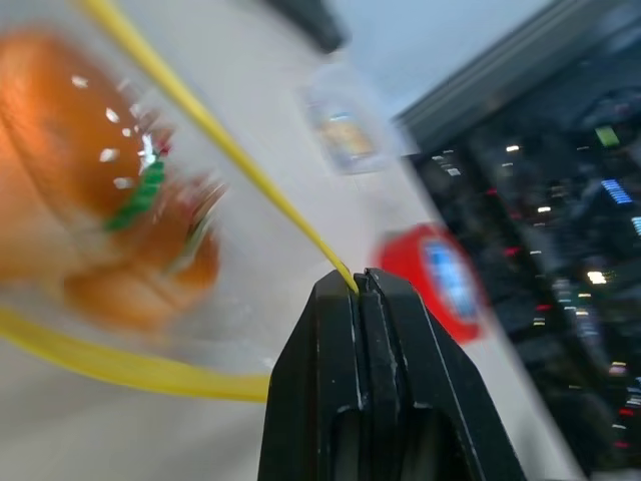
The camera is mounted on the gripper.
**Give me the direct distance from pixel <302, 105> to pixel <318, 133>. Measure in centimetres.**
About 3.3cm.

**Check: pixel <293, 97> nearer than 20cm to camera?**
no

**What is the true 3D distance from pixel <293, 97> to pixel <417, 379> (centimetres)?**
It comes to 35.9cm.

